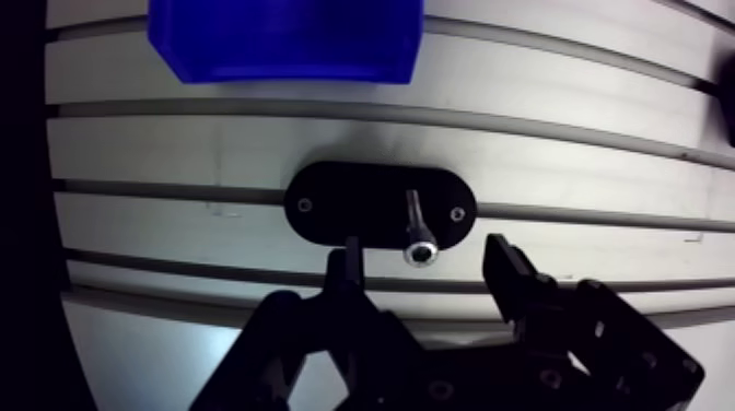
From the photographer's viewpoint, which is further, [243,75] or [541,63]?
[541,63]

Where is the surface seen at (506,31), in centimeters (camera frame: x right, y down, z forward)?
(8.6, -9.9, 20.7)

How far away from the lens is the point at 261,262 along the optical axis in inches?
9.60

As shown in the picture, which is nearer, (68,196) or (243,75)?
(243,75)

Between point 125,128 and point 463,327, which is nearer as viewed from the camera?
point 125,128

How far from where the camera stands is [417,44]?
0.471 ft

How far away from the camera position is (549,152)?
0.222 meters

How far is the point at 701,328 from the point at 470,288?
22.4 cm

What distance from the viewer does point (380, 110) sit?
0.221 meters

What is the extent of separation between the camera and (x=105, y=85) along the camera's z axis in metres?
0.212

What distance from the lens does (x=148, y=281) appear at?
25.1 cm

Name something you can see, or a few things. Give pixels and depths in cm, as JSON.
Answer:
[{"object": "blue bin", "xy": [287, 39], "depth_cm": 20.1}, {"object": "black oval plate", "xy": [350, 204], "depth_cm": 21.7}, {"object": "slotted aluminium table", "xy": [164, 142], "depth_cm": 22.3}]

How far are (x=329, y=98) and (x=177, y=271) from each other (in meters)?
0.144

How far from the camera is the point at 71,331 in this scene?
9.80 inches

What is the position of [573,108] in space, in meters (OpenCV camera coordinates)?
(0.128, -0.058, 0.213)

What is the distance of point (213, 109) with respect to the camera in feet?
0.727

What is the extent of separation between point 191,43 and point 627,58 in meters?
0.246

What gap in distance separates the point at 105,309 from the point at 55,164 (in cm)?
10.3
